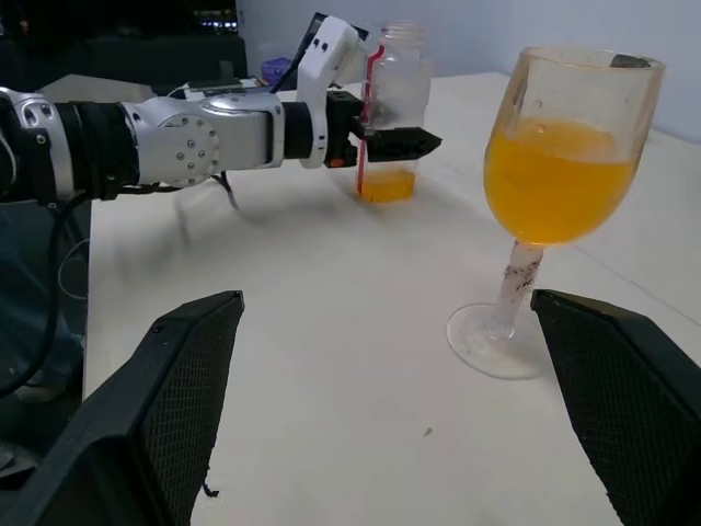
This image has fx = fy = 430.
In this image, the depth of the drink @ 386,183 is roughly 41 cm.
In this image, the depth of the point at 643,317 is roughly 8 cm.
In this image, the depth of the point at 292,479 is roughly 21 cm.
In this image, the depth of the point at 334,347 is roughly 28 cm.
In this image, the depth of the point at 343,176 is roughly 47 cm.
